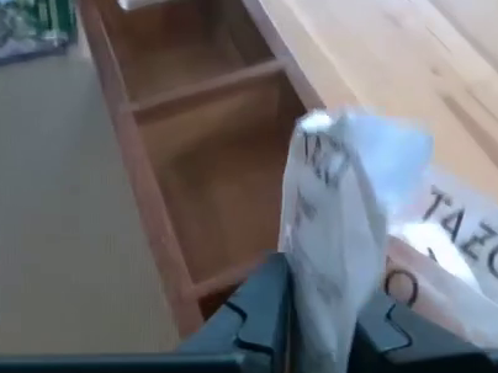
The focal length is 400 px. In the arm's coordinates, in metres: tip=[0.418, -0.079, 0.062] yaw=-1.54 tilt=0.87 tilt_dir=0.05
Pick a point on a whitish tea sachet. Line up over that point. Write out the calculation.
Whitish tea sachet: pixel (329, 224)
Where the gripper would land: (303, 268)
Gap right in the image ≈ 0.002 m
Gap up in the image ≈ -0.006 m, after correcting for the viewing angle (in raw pixels, the point is above the landing spot)
Image right, in the arm's axes = (cos(yaw), sin(yaw)) = (cos(-1.54), sin(-1.54)) = (0.031, -1.000)
Image up, in the arm's axes = (-sin(yaw), cos(yaw)) = (1.000, 0.031)
Move = gap right * image right + gap up * image up = 0.002 * (0.031, -1.000) + (-0.006) * (1.000, 0.031) = (-0.006, -0.002) m
New position = tip + move = (0.418, -0.079) + (-0.006, -0.002) = (0.412, -0.081) m
Distance to move = sqrt((-0.006)^2 + (-0.002)^2) = 0.006 m
Lined up before moving (within 0.02 m)? 0.006 < 0.02, so yes
